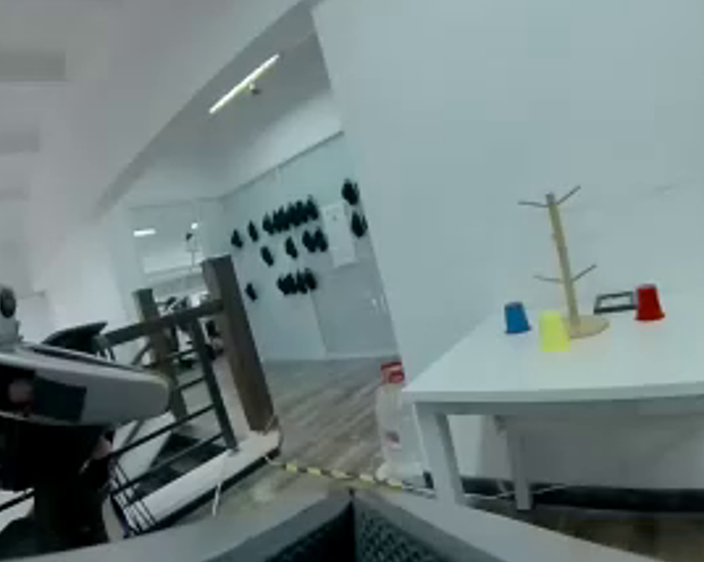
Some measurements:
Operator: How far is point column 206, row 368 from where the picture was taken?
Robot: 226.9 cm
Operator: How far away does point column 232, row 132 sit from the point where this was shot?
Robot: 462.7 cm
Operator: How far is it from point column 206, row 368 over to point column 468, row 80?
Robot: 202.9 cm
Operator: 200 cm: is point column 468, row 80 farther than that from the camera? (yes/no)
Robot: no
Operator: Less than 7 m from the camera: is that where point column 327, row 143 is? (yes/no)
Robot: yes
